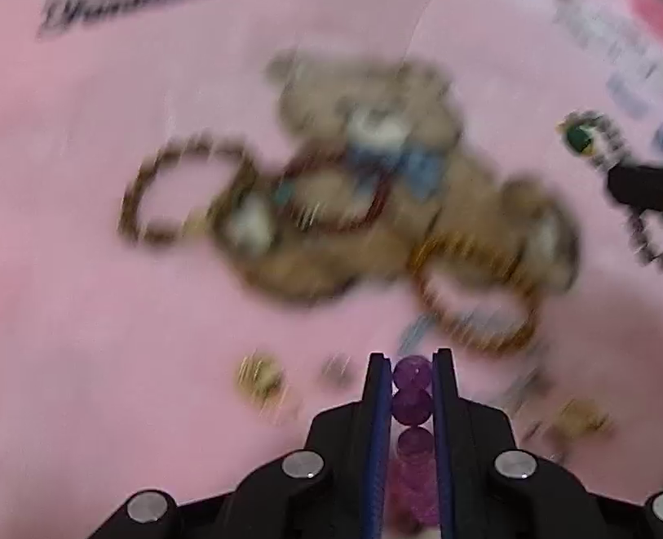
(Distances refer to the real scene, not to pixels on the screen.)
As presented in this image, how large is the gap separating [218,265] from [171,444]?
0.080 metres

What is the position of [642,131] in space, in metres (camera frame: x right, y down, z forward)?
(0.260, -0.118, 0.355)

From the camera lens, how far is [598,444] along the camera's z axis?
0.588 ft

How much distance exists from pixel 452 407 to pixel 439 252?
0.156m

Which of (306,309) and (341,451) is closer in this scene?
(341,451)

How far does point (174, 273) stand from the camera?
8.13 inches

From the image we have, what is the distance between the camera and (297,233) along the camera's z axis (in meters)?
0.230

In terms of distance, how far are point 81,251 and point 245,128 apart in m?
0.120

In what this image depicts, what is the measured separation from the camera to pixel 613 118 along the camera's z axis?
0.356 m

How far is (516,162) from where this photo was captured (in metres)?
0.294

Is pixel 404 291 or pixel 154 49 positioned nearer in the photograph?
pixel 404 291

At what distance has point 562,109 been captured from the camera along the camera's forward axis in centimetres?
34.9

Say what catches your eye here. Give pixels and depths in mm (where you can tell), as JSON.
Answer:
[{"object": "purple bead bracelet", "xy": [413, 410]}, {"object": "pink teddy-bear blanket", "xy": [15, 273], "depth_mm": 191}]

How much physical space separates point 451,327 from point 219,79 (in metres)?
0.219

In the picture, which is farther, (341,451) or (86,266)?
(86,266)

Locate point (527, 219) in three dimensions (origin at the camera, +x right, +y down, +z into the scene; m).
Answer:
(0.108, -0.028, 0.262)

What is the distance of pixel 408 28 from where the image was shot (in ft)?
1.312

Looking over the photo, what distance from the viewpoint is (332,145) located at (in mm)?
279
